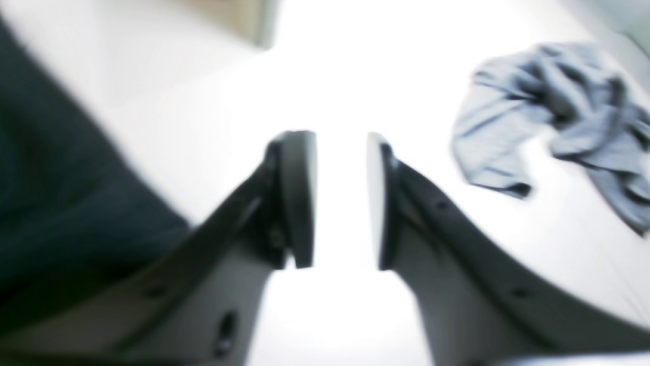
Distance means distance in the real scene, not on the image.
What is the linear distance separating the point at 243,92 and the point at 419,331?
0.968 ft

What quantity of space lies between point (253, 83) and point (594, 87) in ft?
1.799

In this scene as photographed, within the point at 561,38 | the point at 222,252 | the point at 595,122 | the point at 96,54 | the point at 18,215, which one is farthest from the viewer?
the point at 561,38

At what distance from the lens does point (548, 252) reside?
35.9 cm

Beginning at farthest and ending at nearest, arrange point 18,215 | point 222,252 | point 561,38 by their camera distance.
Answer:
point 561,38 > point 18,215 > point 222,252

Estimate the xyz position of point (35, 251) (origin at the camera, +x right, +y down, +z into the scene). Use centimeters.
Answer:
(-19.4, 4.6, 22.7)

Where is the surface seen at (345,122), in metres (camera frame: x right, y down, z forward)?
(0.024, -0.070, 0.380)

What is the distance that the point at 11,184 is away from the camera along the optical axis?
252 mm

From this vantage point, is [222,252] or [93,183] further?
[93,183]

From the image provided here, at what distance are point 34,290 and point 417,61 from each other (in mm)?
493

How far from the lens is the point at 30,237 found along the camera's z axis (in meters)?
0.233

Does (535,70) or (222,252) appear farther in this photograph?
(535,70)

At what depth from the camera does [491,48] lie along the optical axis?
57.1cm

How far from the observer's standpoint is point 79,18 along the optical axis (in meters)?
0.355

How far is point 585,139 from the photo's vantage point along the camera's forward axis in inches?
18.90

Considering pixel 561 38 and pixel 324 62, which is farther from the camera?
pixel 561 38

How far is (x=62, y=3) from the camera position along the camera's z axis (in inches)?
14.17

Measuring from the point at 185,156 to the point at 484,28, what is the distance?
1.937ft

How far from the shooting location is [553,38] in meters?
0.669

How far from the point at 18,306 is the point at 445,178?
0.378m

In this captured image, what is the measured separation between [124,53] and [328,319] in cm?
33.3

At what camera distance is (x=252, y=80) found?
1.232 feet

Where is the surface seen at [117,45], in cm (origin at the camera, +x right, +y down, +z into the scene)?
(-21.7, -14.4, 35.0)
